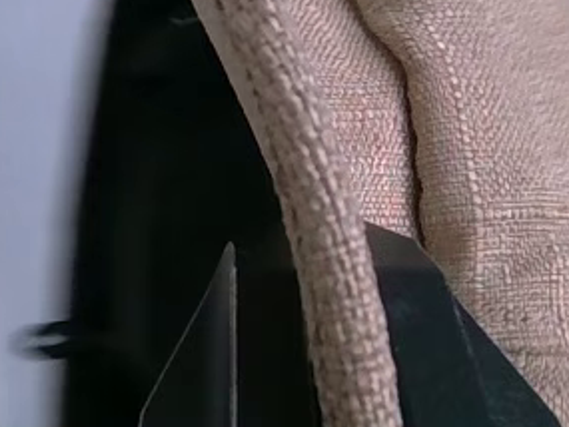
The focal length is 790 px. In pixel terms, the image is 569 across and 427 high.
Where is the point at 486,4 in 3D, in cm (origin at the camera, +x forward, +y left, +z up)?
(11.4, -2.8, 2.9)

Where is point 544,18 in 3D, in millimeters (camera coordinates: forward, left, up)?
(121, -38, 29)

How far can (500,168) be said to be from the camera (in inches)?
4.14

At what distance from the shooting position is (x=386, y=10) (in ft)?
0.348

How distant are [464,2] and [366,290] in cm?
6.1

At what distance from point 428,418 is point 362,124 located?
0.152 ft

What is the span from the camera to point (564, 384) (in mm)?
104

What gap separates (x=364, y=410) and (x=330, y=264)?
12mm

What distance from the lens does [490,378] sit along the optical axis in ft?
0.222

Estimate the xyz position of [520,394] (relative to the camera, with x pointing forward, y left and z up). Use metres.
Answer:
(0.068, -0.019, -0.015)

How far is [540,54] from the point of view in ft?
0.383

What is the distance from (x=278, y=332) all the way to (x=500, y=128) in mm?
52

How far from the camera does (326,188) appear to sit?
66 millimetres

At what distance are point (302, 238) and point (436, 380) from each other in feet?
0.051

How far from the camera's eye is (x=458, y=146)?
0.105m

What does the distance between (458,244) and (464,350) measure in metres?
0.033

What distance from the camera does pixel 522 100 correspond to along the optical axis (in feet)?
0.365

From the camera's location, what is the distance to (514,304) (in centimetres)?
10.3
